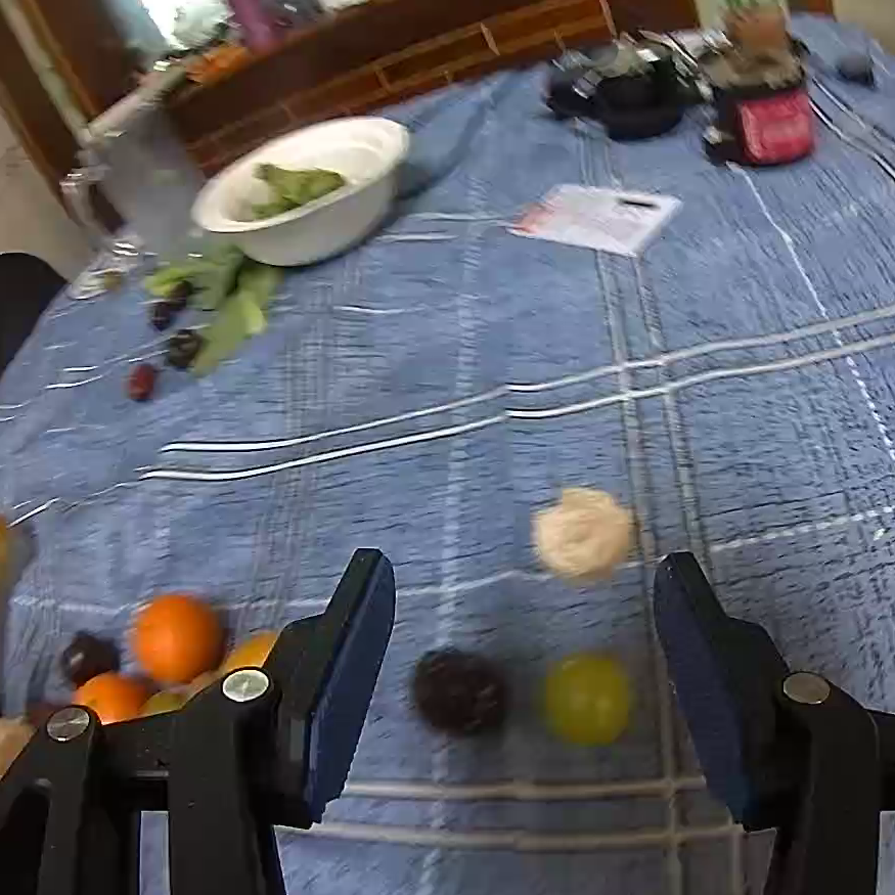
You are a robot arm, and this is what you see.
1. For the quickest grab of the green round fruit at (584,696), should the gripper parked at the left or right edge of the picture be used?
right
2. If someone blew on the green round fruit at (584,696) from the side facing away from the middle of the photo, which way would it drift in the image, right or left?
left
